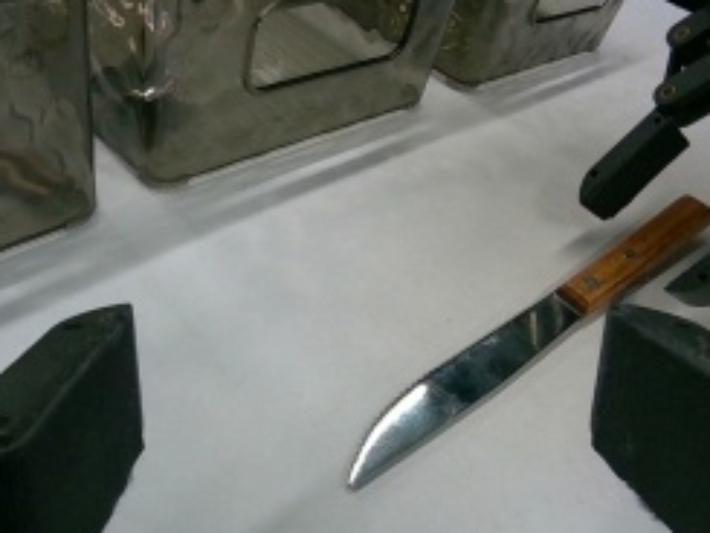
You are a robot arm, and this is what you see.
Give me the range from the camera to the knife at (517, 343). Report lengths in m. about 0.206 m
What is the distance between the camera and the point at (639, 522) in m? about 0.169 m
What's the distance to the point at (97, 265) from the camera position in m? about 0.190 m
Could you estimate how far the point at (470, 522) is from the camera in m? about 0.157 m
